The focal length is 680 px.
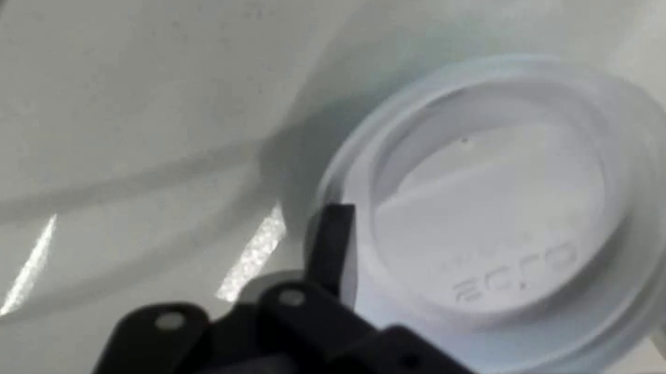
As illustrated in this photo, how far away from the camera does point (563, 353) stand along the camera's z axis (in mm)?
183

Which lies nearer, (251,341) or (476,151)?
(251,341)

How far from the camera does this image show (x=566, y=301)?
18.7 cm

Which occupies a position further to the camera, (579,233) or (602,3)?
(579,233)

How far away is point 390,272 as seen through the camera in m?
0.179

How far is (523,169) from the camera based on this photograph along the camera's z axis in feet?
0.578

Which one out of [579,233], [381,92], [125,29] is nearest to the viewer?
[125,29]

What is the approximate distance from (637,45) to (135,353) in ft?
0.464

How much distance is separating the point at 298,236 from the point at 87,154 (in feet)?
0.175

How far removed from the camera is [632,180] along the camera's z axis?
180 millimetres

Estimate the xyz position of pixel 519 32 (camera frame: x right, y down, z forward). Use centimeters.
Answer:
(4.6, -3.8, 16.2)

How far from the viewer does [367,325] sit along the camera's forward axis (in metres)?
0.106

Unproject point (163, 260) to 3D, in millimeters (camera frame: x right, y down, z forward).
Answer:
(-40, 17, 171)

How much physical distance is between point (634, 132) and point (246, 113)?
10.2cm

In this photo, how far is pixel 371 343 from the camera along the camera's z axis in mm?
97

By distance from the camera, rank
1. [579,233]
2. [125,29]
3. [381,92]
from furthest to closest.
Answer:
1. [579,233]
2. [381,92]
3. [125,29]

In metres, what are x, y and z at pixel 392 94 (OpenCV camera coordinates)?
(0.014, -0.022, 0.162)

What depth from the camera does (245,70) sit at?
151 millimetres

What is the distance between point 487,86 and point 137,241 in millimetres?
90

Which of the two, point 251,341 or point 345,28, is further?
point 345,28

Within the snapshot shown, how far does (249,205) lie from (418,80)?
51 millimetres

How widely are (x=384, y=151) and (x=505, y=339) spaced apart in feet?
0.214

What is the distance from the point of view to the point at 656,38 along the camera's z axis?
17.2 centimetres
